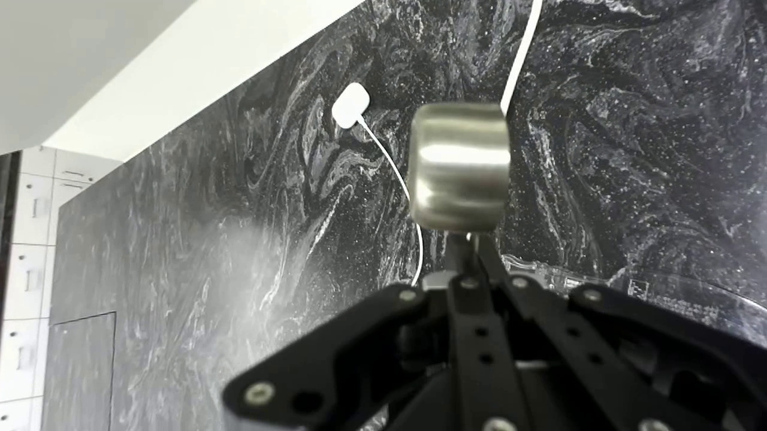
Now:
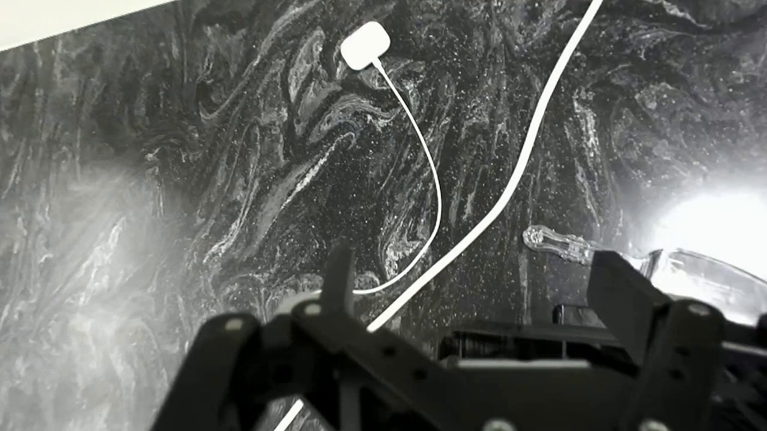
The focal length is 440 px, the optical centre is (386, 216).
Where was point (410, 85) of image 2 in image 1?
[389, 133]
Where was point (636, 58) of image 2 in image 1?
[584, 66]
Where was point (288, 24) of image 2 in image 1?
[298, 97]
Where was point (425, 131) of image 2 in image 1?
[405, 175]
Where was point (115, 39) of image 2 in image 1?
[193, 134]
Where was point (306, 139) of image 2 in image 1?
[319, 196]
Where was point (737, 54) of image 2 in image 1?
[690, 39]
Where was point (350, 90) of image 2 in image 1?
[346, 147]
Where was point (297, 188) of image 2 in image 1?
[316, 239]
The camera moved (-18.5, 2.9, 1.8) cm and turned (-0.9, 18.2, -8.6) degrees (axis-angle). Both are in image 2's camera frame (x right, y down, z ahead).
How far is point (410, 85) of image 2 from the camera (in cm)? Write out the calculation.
Same point in image 1: (389, 133)
Lens distortion: small
Without the rotation = (389, 133) rotated by (0.9, -18.2, 8.6) degrees = (259, 112)
Disparity in x = 259 − 410 = -151 px
Pixels from centre = 259 − 386 = -127 px
Depth = (focal length × move right − pixels from centre × move ahead) ÷ disparity = (440 × (-18.5) − (-127) × 1.8) ÷ (-151) = (-8140 − (-228.6)) ÷ (-151) = -7911.4 ÷ (-151) = 52.4 cm
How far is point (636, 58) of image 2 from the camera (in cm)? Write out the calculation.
Same point in image 1: (584, 66)
Lens distortion: small
Without the rotation = (584, 66) rotated by (0.9, -18.2, 8.6) degrees = (452, 91)
Disparity in x = 452 − 636 = -184 px
Pixels from centre = 452 − 386 = 66 px
Depth = (focal length × move right − pixels from centre × move ahead) ÷ disparity = (440 × (-18.5) − 66 × 1.8) ÷ (-184) = (-8140 − 118.8) ÷ (-184) = -8258.8 ÷ (-184) = 44.9 cm
